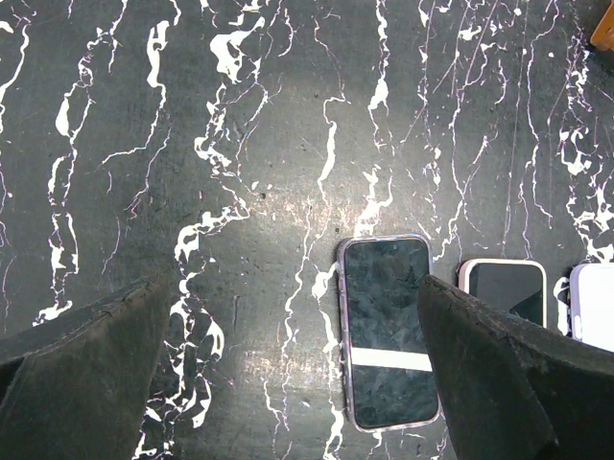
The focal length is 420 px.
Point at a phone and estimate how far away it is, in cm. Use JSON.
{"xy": [384, 263], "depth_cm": 32.2}
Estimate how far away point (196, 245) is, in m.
0.309
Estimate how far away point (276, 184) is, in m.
0.321
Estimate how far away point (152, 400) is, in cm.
30.0
